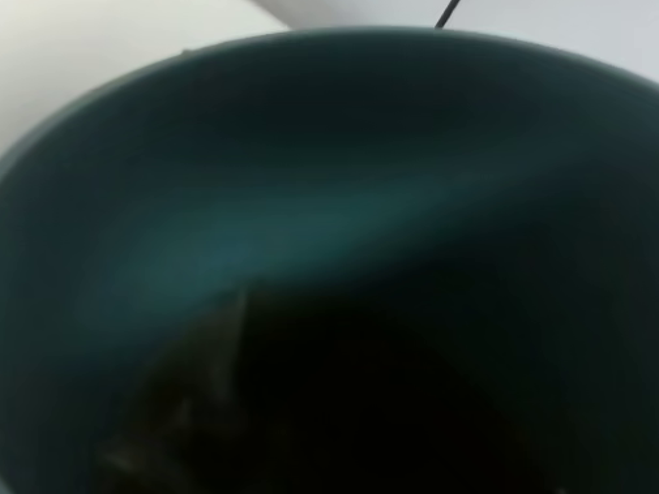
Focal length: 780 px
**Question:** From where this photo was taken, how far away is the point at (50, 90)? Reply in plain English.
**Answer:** Close to 31.6 centimeters.

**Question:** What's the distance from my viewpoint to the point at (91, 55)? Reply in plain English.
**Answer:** The depth is 32.9 centimeters.

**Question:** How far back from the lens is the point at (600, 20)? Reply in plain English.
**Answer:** That's 31.6 centimeters.

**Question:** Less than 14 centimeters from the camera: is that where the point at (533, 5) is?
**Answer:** No.

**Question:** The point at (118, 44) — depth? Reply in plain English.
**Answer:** Roughly 33.4 centimeters from the viewpoint.

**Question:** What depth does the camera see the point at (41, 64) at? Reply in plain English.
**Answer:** I'd estimate 32.0 centimeters.

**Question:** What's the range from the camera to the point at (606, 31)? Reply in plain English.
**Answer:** Maybe 31.9 centimeters.

